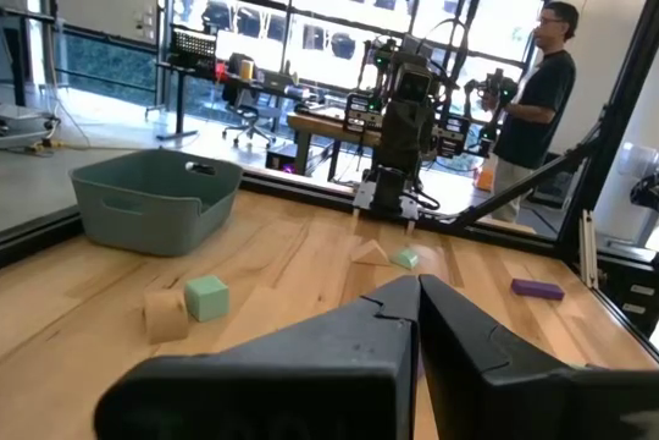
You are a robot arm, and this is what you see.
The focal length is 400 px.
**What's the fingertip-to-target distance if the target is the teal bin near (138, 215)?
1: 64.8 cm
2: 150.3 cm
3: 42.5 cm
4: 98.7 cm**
3

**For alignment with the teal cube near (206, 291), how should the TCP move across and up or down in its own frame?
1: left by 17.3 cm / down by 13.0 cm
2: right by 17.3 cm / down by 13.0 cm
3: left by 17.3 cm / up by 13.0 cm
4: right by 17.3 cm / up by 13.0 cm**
1

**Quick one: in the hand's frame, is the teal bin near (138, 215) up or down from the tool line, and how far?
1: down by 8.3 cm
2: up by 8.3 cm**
1

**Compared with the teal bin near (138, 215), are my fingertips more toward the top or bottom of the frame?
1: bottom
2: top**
1

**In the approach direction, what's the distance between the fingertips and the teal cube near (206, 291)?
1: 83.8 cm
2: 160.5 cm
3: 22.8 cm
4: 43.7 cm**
3

